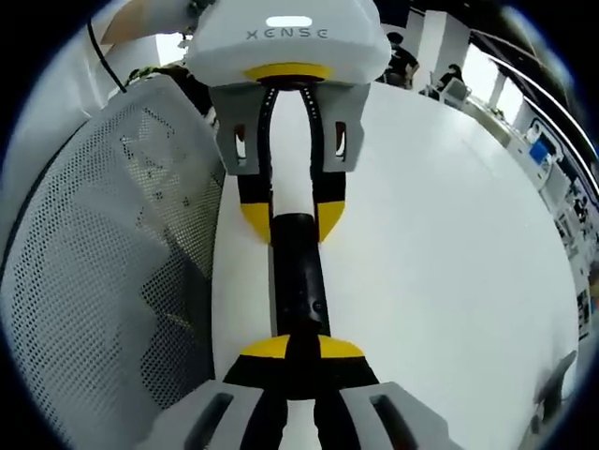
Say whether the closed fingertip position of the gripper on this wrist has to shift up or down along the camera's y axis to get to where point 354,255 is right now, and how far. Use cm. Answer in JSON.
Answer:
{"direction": "up", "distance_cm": 4.2}

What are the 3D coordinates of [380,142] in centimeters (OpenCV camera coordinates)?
(13.3, -16.3, 27.9)

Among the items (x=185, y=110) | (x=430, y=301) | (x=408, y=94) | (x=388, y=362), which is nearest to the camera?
(x=388, y=362)

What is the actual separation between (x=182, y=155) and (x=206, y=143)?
0.163 ft

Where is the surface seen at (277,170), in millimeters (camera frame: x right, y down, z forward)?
(-28, -85, 227)

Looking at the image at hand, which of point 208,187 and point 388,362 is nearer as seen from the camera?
point 388,362

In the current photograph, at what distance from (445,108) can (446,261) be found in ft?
2.918

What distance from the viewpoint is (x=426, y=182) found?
9.23 inches

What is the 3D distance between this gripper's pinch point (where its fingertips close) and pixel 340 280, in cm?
4.5

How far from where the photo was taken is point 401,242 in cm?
18.1

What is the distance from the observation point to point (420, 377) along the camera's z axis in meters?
0.114

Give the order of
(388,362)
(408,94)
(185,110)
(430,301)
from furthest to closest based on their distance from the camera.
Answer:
(408,94), (185,110), (430,301), (388,362)

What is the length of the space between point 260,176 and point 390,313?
148 millimetres

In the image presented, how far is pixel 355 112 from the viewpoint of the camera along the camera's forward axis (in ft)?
0.314

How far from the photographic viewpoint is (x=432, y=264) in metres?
0.169

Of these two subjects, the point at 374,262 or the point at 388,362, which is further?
the point at 374,262

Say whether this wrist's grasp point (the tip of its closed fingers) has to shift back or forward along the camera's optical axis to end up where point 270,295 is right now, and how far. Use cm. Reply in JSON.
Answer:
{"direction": "forward", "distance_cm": 2.5}

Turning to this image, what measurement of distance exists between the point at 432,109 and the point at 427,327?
752 millimetres

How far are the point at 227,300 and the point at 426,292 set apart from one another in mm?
177

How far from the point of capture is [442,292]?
0.502 feet

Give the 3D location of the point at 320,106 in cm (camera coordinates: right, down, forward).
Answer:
(1.2, -7.7, 9.5)

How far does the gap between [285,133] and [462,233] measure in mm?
293

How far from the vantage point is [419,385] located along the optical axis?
11.0cm

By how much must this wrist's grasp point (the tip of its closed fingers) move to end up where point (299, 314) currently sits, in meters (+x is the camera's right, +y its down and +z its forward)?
(-0.012, -0.003, 0.005)

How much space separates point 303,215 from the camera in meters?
0.181

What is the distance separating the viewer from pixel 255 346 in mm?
86

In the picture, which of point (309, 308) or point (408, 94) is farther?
point (408, 94)
